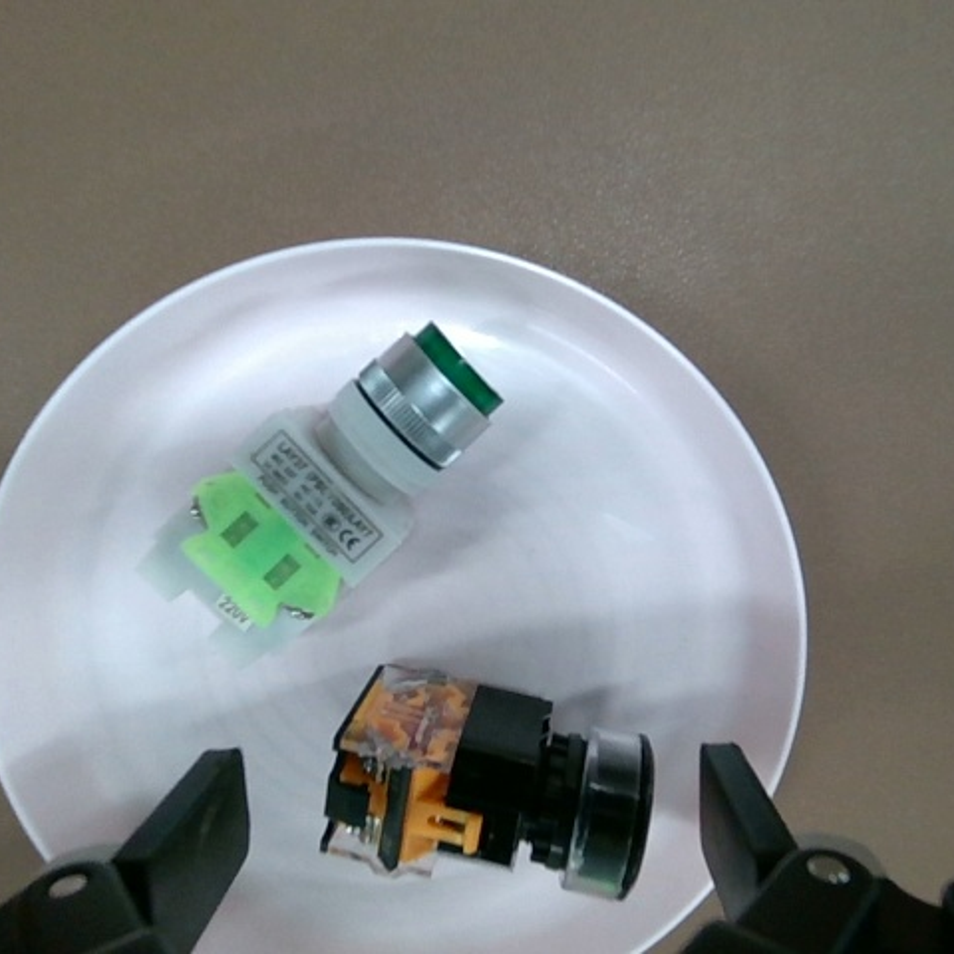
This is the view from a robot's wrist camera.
[request] To center the gripper on the white plate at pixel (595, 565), go left or right? Return JSON.
[reply] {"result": "right"}
[request] With 46 mm more along my pointing direction, would I still be short of the white plate? Return JSON.
[reply] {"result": false}
